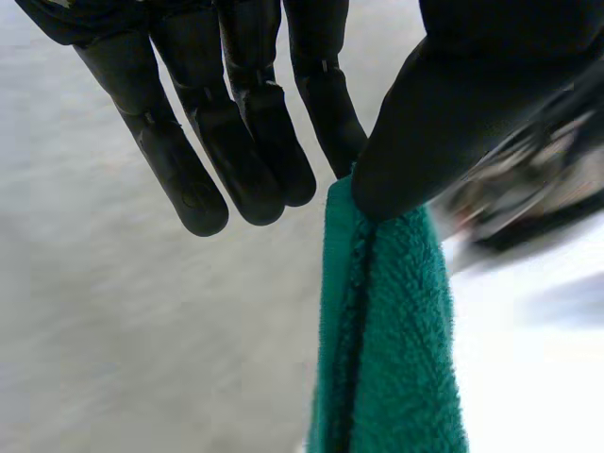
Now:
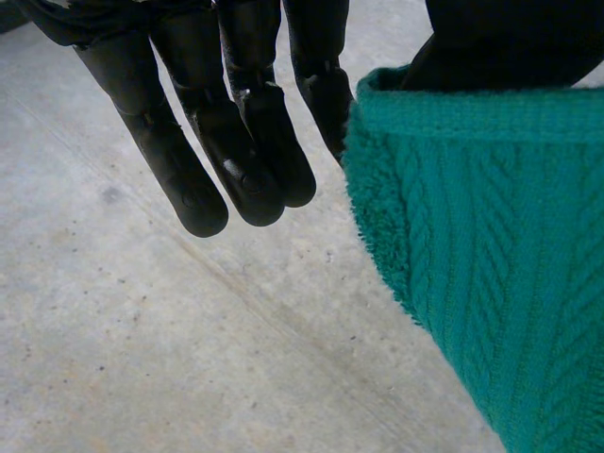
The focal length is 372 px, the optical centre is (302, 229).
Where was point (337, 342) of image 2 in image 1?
[114, 255]
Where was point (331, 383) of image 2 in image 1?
[94, 302]
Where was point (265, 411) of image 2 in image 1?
out of view
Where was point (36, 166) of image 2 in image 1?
out of view
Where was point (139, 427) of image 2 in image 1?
out of view
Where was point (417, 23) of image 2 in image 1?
out of view
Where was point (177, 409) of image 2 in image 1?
out of view
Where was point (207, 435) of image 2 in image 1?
out of view
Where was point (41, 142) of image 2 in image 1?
out of view
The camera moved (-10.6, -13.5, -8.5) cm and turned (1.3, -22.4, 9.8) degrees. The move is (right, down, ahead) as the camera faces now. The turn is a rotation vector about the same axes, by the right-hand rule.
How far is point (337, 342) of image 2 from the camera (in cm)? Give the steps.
In image 1: (114, 255)
Lens distortion: small
Without the rotation = (114, 255) rotated by (-1.3, 22.4, -9.8) degrees = (279, 277)
Shift in y = 277 - 342 = -65 px
Pixels from centre = 277 - 229 = 48 px
Depth = (focal length · move down - pixels from centre · move ahead) / shift = (372 · (-13.5) - 48 · (-8.5)) / (-65) = (-5022 - (-408)) / (-65) = -4614 / (-65) = 71.0 cm
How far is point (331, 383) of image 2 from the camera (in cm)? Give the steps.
In image 1: (94, 302)
Lens distortion: small
Without the rotation = (94, 302) rotated by (-1.3, 22.4, -9.8) degrees = (270, 321)
Shift in y = 321 - 383 = -62 px
Pixels from centre = 321 - 229 = 92 px
Depth = (focal length · move down - pixels from centre · move ahead) / shift = (372 · (-13.5) - 92 · (-8.5)) / (-62) = (-5022 - (-782)) / (-62) = -4240 / (-62) = 68.4 cm
